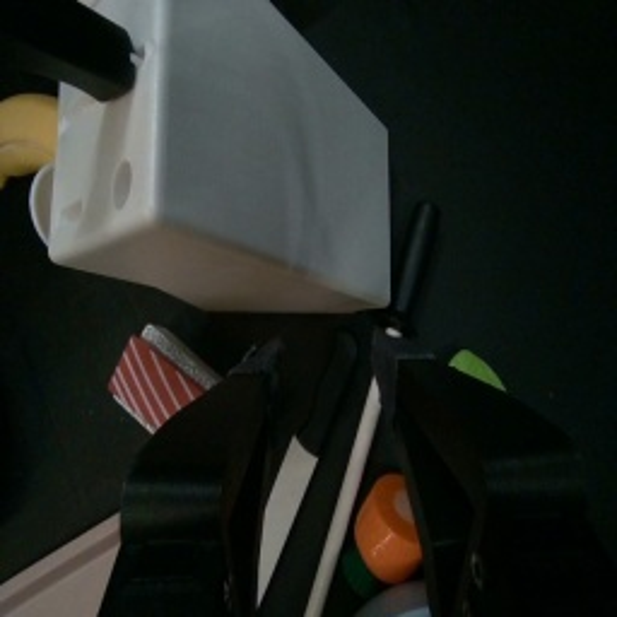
Question: What's the camera's distance to the point at (548, 121)? Answer in inches. Tell me briefly.
Answer: Looks like 7.7 inches.

Question: Not the pixel distance, the real one: how far is the point at (225, 341) from the point at (401, 174)? Answer in inches. Tell me briefly.
Answer: My estimate is 4.6 inches.

Question: What is the distance between the camera and the point at (162, 374)? Answer in inches. Tell me briefly.
Answer: The camera is 7.0 inches from the point at (162, 374).

Question: Checking: how far is the point at (114, 478) from my camera right now? Answer in inches. Tell me briefly.
Answer: About 8.3 inches from the camera.

Question: From the camera, how far is the point at (502, 369)? Answer in inches. Tell me briefly.
Answer: About 7.3 inches.

Question: does the camera sit more than 20 inches from the point at (401, 174)
Yes or no?
Answer: No.

Question: the camera and the point at (210, 328) less than 6 inches apart? Yes or no?
Answer: No.

Question: Depth to the point at (225, 341), please. Answer in inches. Tell me briefly.
Answer: 8.4 inches or so.

